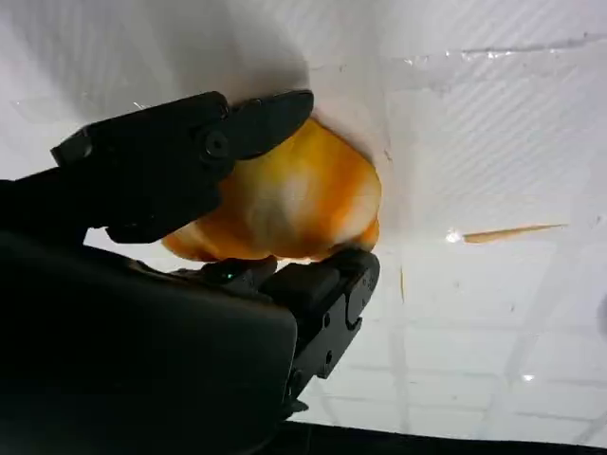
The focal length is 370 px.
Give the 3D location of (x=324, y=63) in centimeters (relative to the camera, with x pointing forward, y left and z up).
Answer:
(13.3, -0.7, 6.0)

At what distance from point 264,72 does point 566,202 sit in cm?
13.7

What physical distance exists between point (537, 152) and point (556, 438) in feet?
1.257

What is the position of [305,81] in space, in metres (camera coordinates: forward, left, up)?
(0.139, -0.001, 0.056)

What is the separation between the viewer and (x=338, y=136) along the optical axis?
153 millimetres

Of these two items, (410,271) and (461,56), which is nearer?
(461,56)

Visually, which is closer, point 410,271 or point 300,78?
point 300,78

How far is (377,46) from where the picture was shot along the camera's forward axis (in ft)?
0.410

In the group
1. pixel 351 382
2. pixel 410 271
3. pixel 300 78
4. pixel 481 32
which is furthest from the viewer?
pixel 351 382

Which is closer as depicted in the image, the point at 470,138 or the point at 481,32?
the point at 481,32

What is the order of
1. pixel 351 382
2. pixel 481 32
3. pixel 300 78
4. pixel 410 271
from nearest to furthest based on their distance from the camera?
pixel 481 32 → pixel 300 78 → pixel 410 271 → pixel 351 382

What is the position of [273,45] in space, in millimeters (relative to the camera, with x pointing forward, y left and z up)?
(131, 11, 66)

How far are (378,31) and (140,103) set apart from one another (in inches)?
4.07

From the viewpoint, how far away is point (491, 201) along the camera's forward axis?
0.165 metres

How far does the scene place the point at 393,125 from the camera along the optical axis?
146 mm

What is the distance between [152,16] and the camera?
0.430ft

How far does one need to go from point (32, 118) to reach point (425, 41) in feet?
0.590

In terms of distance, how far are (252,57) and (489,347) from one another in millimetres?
246

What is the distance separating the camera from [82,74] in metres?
0.155

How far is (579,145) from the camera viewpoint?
138 mm

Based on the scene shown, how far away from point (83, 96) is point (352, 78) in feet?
0.386

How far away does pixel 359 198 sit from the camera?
14.7 cm

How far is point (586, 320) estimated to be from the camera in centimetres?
21.9
